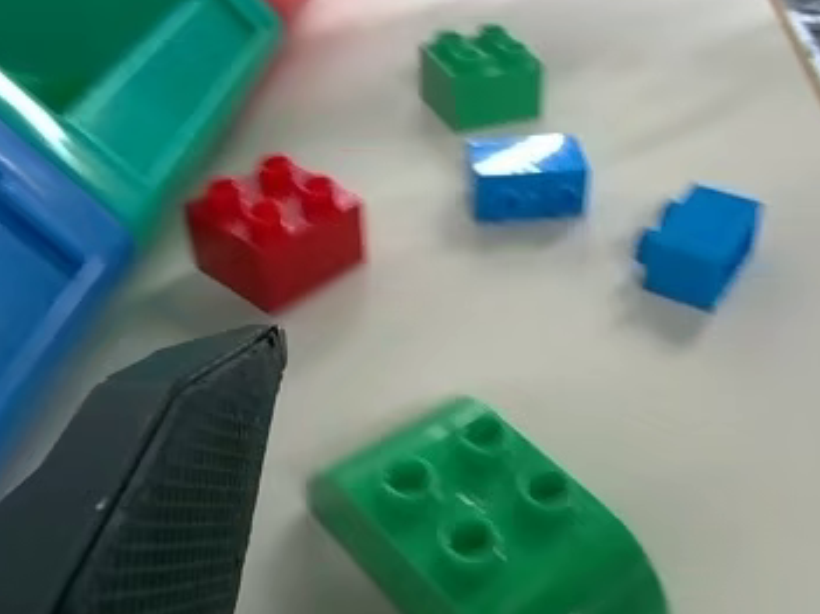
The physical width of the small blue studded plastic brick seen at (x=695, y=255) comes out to 1 inch.
